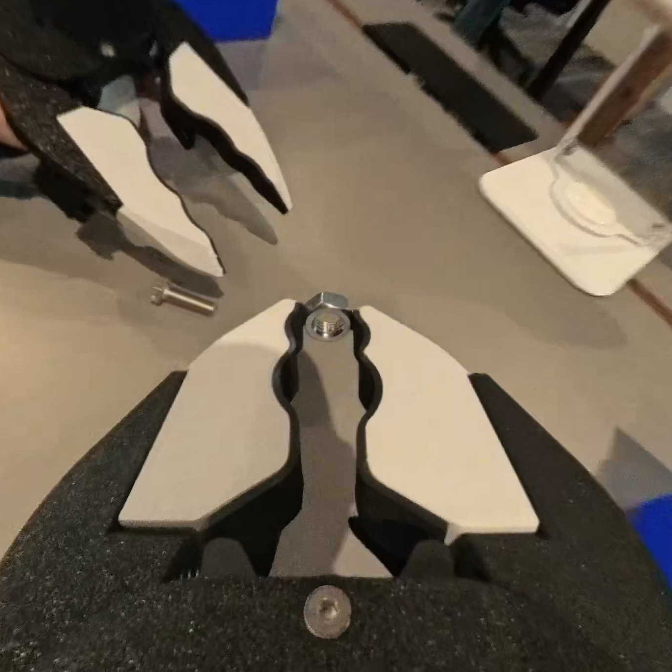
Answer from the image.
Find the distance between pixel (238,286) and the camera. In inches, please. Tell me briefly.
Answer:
Roughly 10.4 inches from the viewpoint.
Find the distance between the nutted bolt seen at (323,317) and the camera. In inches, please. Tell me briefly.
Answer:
Roughly 5.3 inches from the viewpoint.
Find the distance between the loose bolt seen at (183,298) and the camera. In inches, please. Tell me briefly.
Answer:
Roughly 9.4 inches from the viewpoint.
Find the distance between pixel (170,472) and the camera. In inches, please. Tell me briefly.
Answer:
Roughly 2.7 inches from the viewpoint.
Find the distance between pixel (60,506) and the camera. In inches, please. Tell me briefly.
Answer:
Roughly 2.5 inches from the viewpoint.
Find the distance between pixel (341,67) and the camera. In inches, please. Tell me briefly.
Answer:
Roughly 17.7 inches from the viewpoint.
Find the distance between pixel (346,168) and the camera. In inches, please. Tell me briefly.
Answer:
Its depth is about 14.2 inches.
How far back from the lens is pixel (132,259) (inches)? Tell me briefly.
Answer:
It's about 9.8 inches away.
